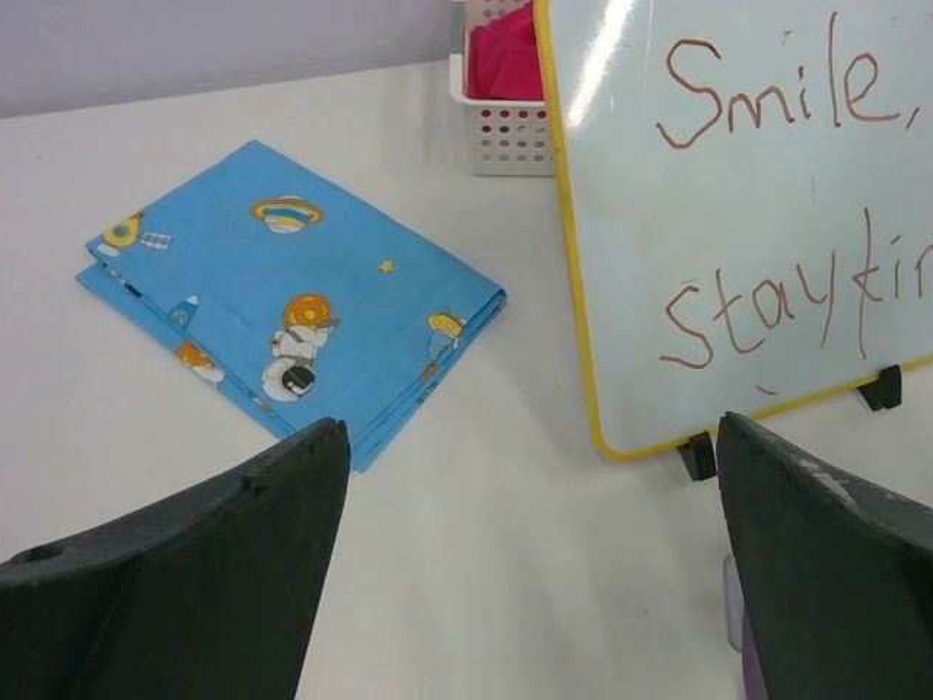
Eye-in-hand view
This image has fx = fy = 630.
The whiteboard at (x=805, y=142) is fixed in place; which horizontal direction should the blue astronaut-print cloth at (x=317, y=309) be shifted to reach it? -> right
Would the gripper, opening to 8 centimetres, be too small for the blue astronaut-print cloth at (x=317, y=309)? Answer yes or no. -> yes
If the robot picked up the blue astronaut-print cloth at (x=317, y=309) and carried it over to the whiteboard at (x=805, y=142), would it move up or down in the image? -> up
